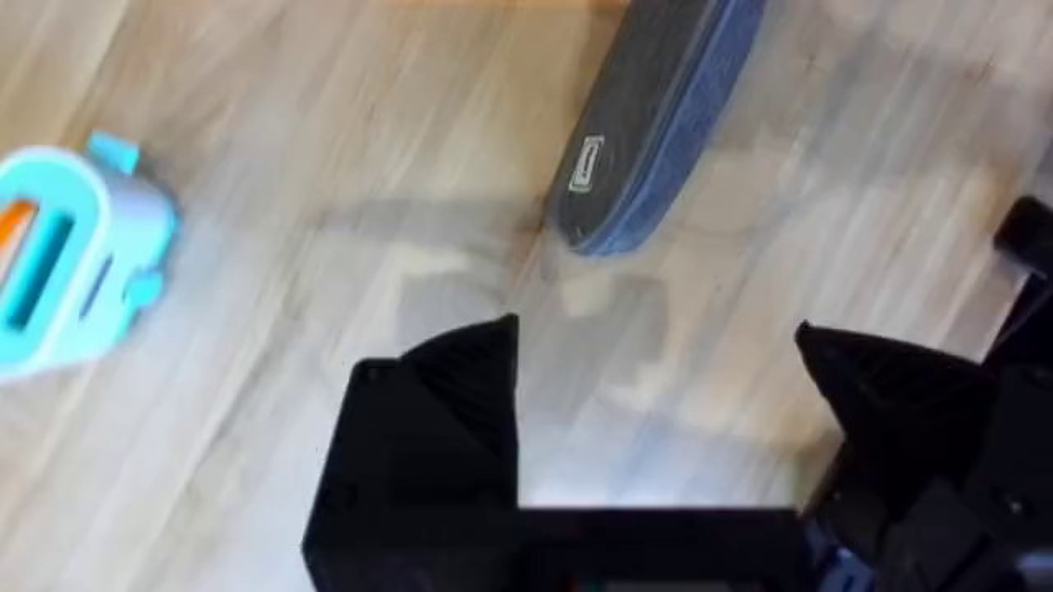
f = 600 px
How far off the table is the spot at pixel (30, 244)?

9.0 cm

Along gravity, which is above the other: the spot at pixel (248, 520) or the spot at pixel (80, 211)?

the spot at pixel (80, 211)

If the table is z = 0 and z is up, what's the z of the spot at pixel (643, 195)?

9.2 cm

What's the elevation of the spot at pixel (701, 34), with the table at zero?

9.3 cm

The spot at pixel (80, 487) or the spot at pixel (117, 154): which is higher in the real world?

the spot at pixel (117, 154)

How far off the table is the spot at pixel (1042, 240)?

2.0 cm

